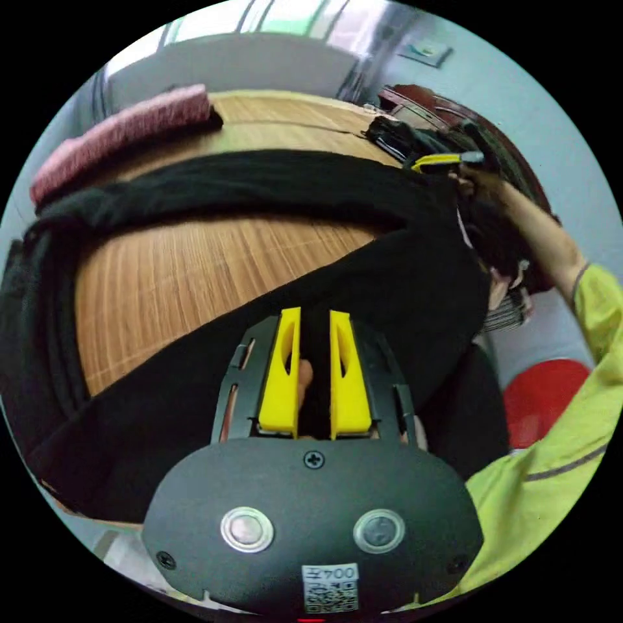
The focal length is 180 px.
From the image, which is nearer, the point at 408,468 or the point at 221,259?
the point at 408,468

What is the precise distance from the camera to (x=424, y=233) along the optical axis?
0.29 meters

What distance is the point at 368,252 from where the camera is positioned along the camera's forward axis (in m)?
0.23

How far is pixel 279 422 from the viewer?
0.202 ft

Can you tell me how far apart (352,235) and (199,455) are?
299mm

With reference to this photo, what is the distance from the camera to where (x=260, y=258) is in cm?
21.1

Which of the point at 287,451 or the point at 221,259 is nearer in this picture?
the point at 287,451

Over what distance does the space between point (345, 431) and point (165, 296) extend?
214 mm

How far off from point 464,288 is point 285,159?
0.41m

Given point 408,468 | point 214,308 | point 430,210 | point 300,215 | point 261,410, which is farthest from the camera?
point 430,210

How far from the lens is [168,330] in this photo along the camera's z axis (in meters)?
0.15

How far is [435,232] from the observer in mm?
310

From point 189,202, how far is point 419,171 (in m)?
0.68

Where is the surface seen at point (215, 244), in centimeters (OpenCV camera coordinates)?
(-12.1, -9.2, 20.0)

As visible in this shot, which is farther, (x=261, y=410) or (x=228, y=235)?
(x=228, y=235)

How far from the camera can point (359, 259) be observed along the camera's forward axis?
22.4 centimetres

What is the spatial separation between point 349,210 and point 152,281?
29.8 centimetres

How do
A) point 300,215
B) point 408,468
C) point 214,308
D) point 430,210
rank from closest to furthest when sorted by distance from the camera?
point 408,468 < point 214,308 < point 300,215 < point 430,210

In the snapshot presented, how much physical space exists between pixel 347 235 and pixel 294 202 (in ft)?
0.31

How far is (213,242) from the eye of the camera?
200 mm

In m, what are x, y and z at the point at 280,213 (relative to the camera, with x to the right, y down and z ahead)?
(-0.049, -0.154, 0.242)

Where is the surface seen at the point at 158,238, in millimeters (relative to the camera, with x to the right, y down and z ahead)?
(-206, -106, 178)

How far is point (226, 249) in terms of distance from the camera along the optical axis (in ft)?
0.66
